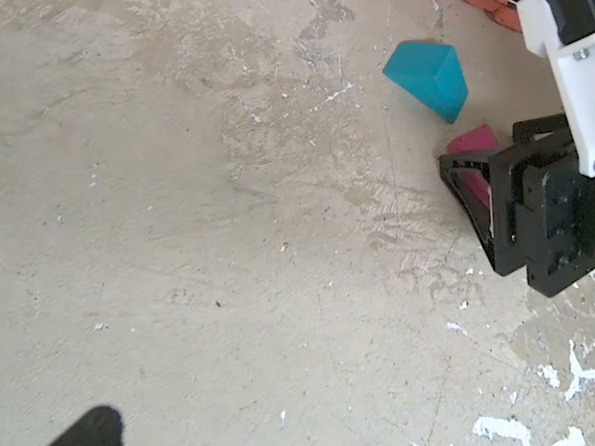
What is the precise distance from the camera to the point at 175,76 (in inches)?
13.19

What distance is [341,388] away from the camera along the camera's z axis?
12.30 inches

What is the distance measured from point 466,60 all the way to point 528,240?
15.8cm

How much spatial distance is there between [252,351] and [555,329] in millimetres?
184

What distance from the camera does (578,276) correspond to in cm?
28.0

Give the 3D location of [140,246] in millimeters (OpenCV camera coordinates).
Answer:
(-75, 8, 310)

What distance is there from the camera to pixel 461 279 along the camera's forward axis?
33.9 centimetres

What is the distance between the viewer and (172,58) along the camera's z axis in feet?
1.11

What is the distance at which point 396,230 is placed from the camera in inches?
13.32

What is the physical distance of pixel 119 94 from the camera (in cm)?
32.7

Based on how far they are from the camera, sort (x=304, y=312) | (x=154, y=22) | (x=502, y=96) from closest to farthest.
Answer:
(x=304, y=312) < (x=154, y=22) < (x=502, y=96)

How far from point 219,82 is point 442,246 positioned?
0.16m

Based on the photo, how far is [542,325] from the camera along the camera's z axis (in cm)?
34.3

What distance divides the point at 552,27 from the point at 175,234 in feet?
0.70

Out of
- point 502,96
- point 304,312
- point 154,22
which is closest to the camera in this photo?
point 304,312

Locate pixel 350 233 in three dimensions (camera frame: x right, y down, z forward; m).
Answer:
(0.033, 0.004, 0.333)

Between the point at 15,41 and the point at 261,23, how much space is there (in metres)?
0.13

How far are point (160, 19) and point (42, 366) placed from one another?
0.18 metres

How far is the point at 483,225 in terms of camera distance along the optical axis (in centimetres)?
31.8

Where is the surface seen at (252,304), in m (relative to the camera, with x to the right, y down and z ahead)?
(-0.020, 0.037, 0.314)

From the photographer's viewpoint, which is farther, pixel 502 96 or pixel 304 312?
pixel 502 96

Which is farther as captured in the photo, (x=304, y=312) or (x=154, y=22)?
(x=154, y=22)
